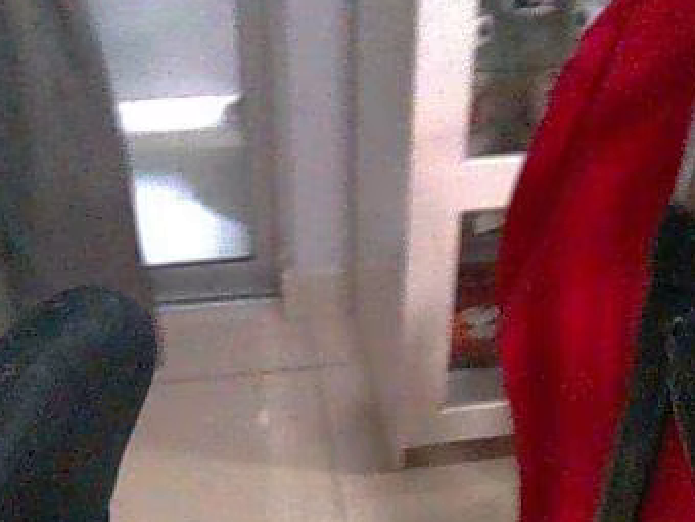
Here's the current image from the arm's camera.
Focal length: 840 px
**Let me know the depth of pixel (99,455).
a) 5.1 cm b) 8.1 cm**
b

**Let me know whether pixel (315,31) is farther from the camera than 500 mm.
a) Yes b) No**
a

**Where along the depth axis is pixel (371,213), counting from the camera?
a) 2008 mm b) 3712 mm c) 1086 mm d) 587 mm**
c

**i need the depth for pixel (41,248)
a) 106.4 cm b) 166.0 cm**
a

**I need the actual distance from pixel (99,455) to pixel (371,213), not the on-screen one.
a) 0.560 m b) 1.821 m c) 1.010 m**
c

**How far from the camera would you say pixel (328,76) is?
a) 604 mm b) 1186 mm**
b

